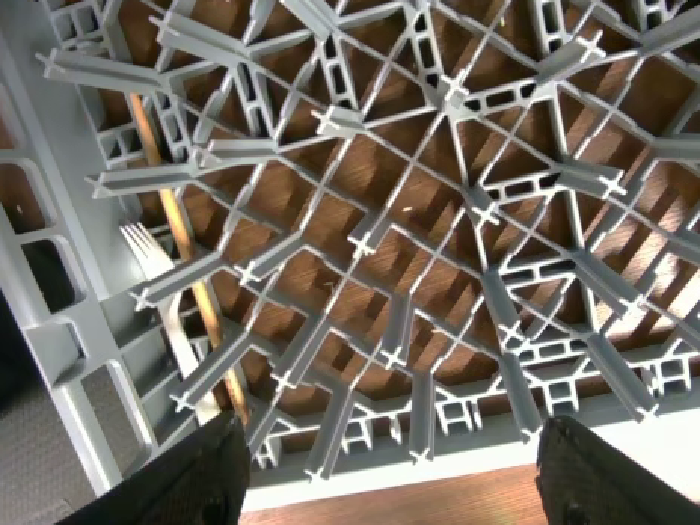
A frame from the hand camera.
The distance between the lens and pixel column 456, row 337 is 29.0 cm.
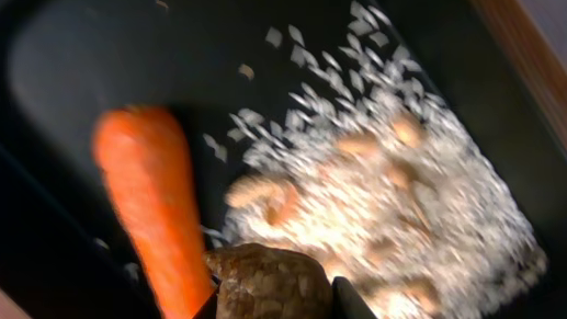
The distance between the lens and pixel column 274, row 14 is 14.8 cm.
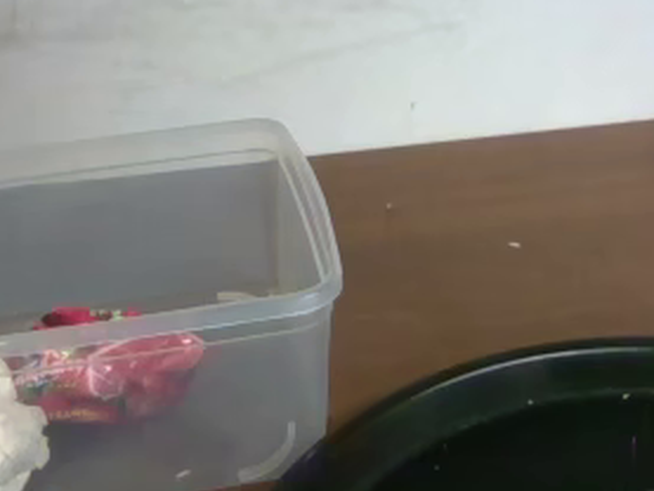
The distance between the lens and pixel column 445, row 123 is 62.8 cm.
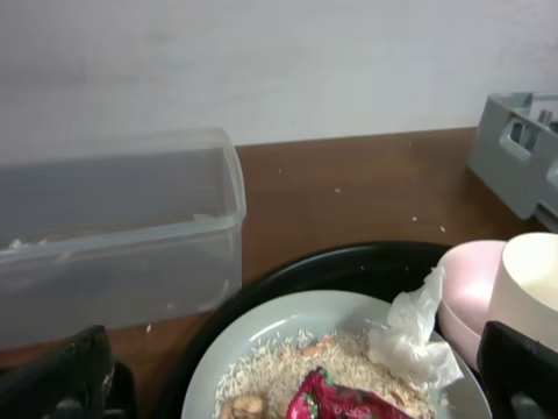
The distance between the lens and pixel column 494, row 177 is 47.2 cm.
